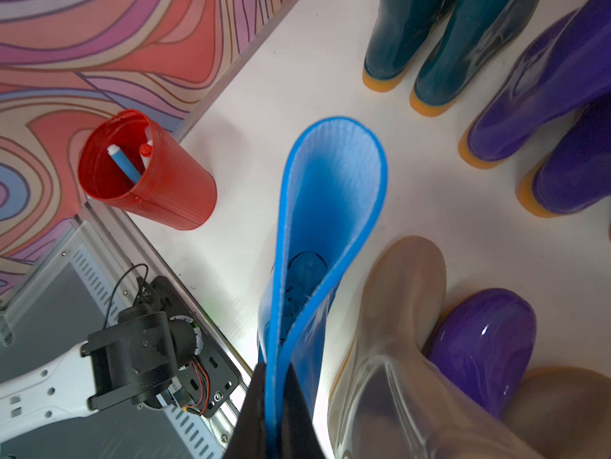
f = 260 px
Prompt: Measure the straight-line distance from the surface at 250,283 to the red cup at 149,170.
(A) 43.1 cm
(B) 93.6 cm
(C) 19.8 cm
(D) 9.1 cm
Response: (C) 19.8 cm

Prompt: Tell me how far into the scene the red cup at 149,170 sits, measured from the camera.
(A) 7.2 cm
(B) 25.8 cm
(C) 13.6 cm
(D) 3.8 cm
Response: (B) 25.8 cm

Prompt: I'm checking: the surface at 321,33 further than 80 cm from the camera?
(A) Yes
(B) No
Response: (B) No

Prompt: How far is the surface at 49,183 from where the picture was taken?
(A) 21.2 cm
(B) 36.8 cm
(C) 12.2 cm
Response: (B) 36.8 cm

